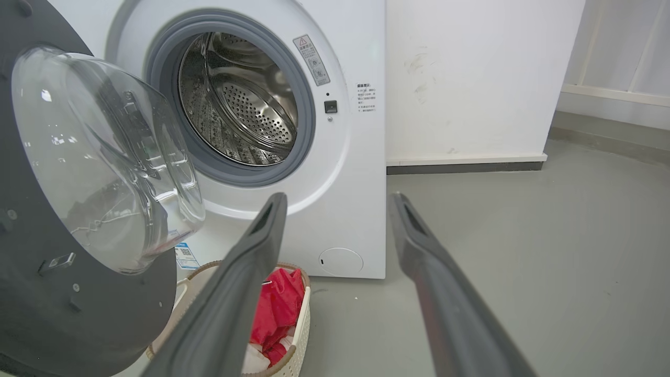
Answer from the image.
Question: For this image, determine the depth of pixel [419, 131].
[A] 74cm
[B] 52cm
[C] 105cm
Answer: C

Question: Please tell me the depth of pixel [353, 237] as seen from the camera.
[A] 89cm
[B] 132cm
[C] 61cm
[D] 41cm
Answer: C

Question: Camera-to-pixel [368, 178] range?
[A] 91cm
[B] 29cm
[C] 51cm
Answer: C

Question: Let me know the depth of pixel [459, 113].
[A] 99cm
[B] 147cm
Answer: A

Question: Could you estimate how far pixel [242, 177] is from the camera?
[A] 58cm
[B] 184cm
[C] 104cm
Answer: A

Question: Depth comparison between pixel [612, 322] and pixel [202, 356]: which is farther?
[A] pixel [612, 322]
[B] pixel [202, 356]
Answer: A

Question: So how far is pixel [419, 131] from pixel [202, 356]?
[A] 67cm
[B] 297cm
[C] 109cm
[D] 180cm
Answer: C

